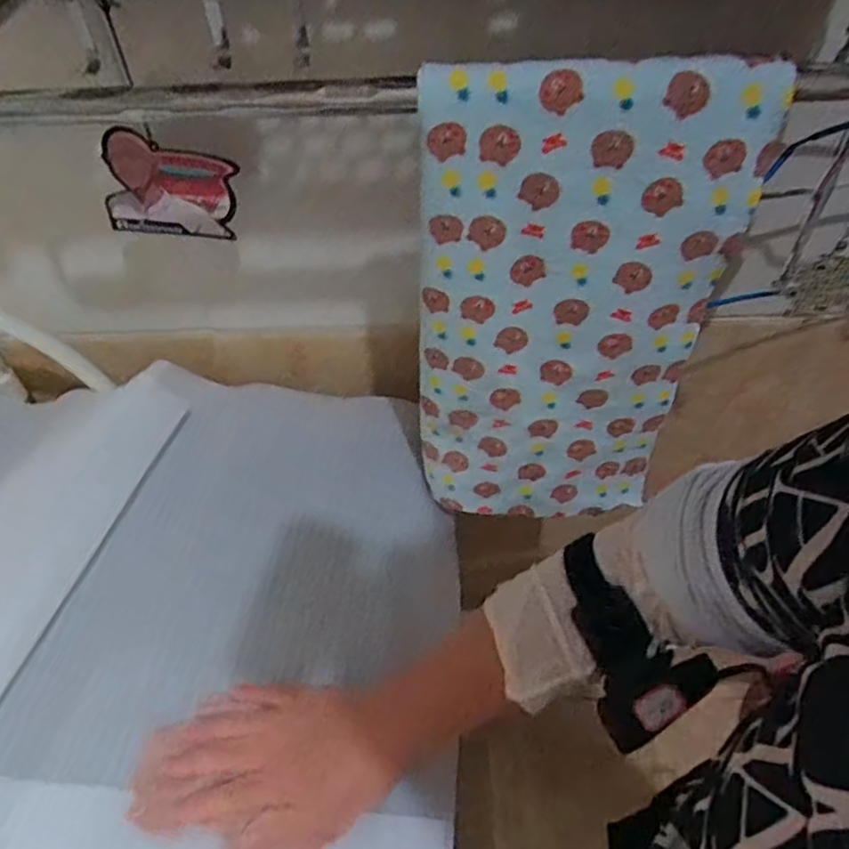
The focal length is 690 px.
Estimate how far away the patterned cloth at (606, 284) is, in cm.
47.2
